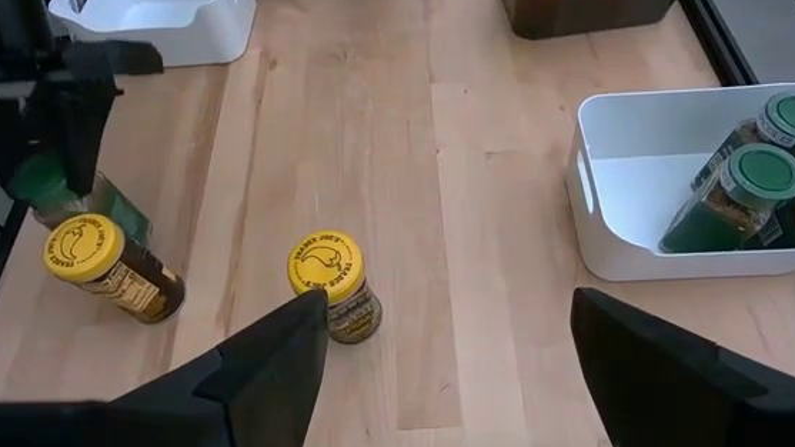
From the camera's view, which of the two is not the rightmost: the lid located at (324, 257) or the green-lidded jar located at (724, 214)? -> the lid
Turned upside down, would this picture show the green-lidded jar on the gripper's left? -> yes
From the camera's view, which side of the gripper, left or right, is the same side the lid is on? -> left
